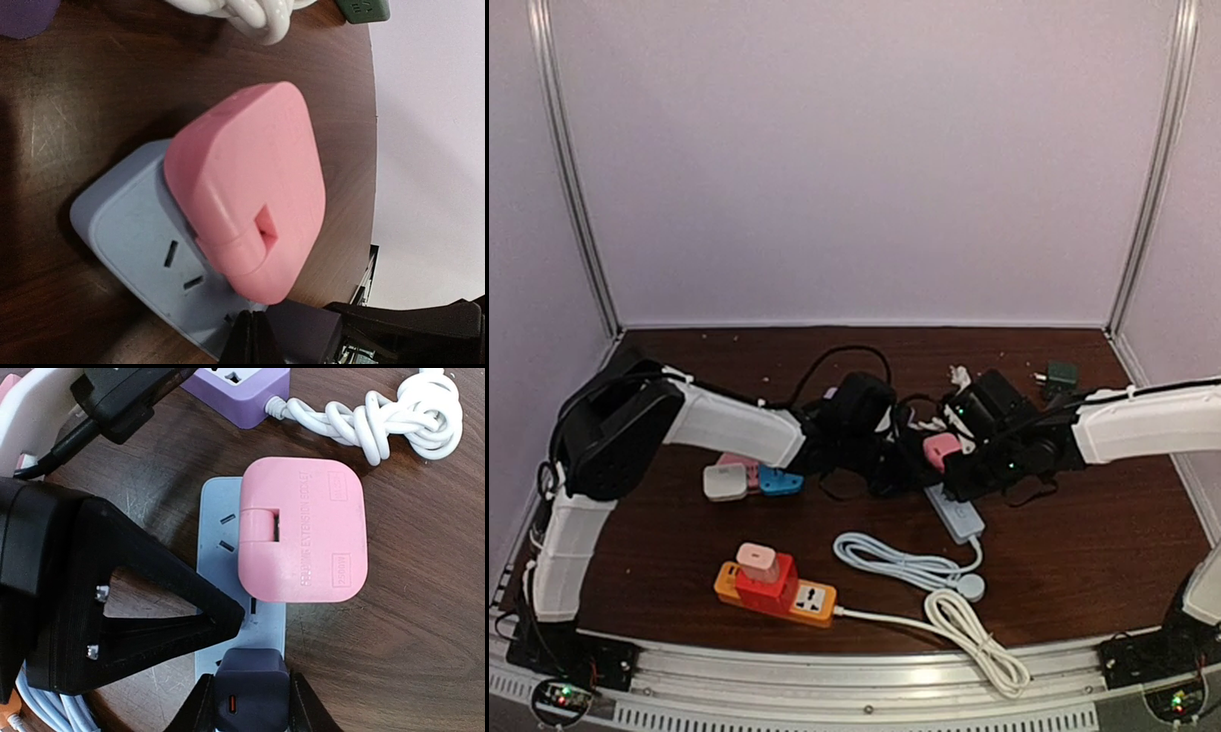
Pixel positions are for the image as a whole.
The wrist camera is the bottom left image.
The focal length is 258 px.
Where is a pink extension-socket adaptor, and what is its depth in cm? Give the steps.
Location: (303, 539)
Edges: (239, 530), (366, 530)
Size in the image = 366 − 239 = 127 px
Actual size ≈ 5.6 cm
Depth = focal length × actual size ÷ size in the image = 258 × 5.6 ÷ 127 = 11.4 cm
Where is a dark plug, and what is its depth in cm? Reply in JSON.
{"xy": [246, 683], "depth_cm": 8.4}
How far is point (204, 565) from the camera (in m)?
0.124
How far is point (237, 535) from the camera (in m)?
0.124
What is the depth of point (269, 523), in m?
0.109
